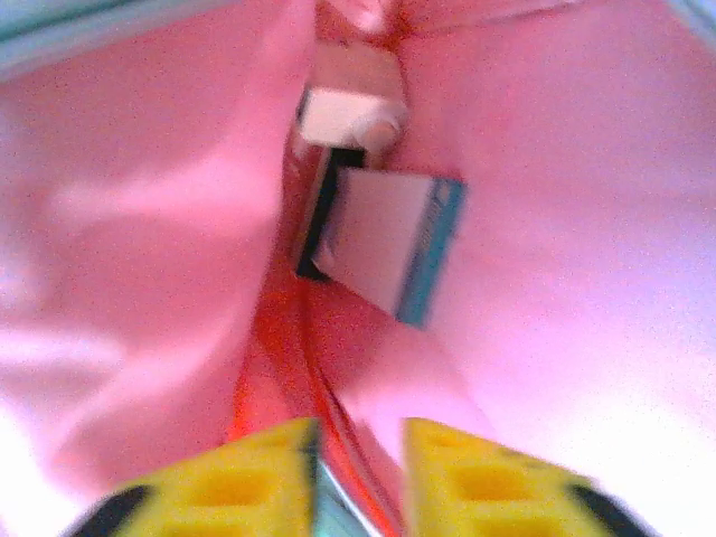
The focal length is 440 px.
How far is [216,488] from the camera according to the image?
0.072 metres

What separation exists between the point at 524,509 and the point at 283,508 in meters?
0.032

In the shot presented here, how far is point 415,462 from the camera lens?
73 mm

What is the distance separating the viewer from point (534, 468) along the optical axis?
6.8cm

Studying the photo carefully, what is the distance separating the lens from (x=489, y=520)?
5.8 centimetres

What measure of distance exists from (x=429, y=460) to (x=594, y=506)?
0.94 inches

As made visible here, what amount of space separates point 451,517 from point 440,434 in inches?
1.00

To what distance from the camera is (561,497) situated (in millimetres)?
60

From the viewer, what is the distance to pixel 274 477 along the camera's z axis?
0.224 ft

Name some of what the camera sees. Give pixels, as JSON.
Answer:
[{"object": "teal-edged book", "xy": [386, 252]}]

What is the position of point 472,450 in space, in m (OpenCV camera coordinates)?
(0.019, 0.030, 0.074)

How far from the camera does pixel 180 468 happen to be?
0.070 metres

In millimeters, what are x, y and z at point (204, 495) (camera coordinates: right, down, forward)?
(-24, 35, 69)

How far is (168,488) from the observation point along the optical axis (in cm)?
6.4
